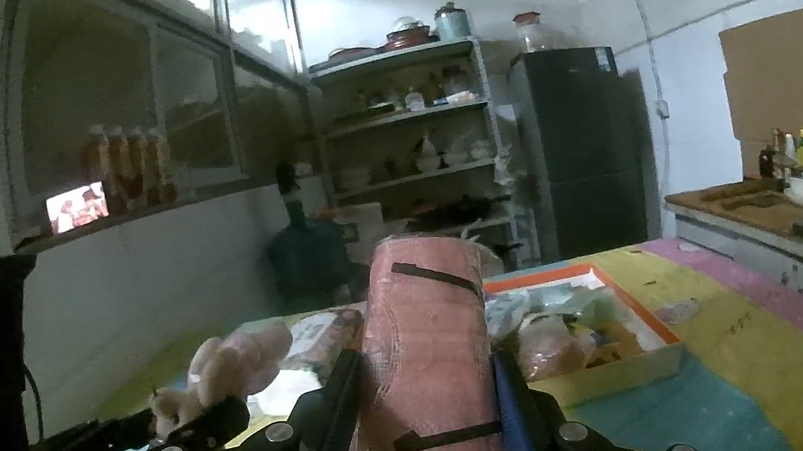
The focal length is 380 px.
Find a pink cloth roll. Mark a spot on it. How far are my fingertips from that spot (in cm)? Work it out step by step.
Where the fingertips would meet: at (433, 364), depth: about 12.9 cm
Pink cloth roll: at (426, 344), depth: about 11.1 cm
Forward = object depth - fingertip depth = 11.1 - 12.9 = -1.8 cm
Right of the fingertips: about -0.2 cm
Down from the fingertips: about -1.1 cm
Total distance = sqrt(forward^2 + right^2 + down^2) = sqrt((-1.8)^2 + (-0.2)^2 + (-1.1)^2) = 2.1 cm
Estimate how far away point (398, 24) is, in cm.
190.8
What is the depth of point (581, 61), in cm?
169.2
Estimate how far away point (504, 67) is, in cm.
223.2
